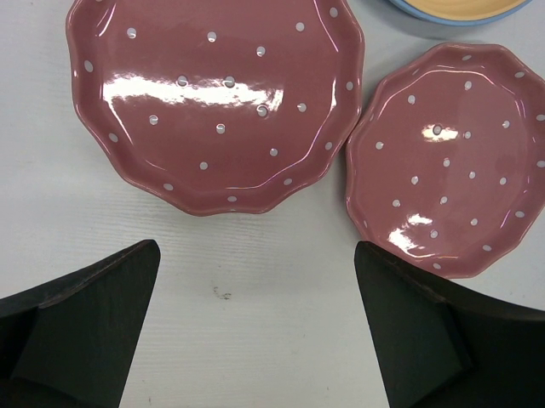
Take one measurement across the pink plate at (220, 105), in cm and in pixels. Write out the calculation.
Physical span: about 19.0 cm
Edges: (76, 107), (360, 107)
Apparent span = 360 - 76 = 284 px
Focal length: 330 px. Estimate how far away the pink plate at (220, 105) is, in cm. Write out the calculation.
Depth = focal length * physical span / apparent span = 330 * 19.0 / 284 = 22.1 cm
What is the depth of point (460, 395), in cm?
7.3
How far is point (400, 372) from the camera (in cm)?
10.0
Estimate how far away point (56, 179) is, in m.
0.235
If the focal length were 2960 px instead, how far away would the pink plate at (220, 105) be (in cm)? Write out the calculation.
Depth = focal length * physical span / apparent span = 2960 * 19.0 / 284 = 198.0 cm
